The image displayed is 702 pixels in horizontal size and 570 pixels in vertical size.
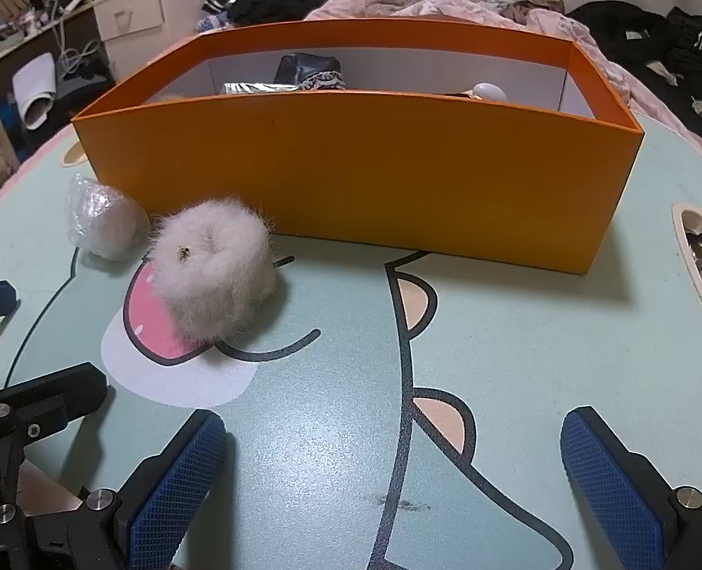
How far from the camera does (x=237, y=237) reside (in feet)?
0.434

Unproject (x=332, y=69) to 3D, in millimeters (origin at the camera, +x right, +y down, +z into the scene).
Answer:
(-12, -116, 194)

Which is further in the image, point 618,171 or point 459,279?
point 459,279

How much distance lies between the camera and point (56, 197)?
0.237 m

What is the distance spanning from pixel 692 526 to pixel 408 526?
72 millimetres

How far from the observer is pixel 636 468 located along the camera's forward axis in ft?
0.210

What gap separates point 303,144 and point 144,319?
0.094m

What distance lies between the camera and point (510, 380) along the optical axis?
0.119 m

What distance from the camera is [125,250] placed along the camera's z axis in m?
0.175

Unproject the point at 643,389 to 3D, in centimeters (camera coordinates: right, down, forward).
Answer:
(10.0, 3.6, 10.8)

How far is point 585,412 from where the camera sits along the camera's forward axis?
0.299 ft

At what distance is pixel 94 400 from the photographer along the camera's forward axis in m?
0.120

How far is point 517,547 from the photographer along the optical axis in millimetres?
84

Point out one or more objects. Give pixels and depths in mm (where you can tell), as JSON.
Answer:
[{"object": "white fluffy ring", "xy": [214, 269]}, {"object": "orange box", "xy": [365, 175], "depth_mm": 135}]

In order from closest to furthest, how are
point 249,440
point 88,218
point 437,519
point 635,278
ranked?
point 437,519, point 249,440, point 635,278, point 88,218

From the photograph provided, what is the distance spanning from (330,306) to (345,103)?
7.0cm

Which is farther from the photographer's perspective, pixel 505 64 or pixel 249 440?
pixel 505 64

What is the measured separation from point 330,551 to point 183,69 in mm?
271
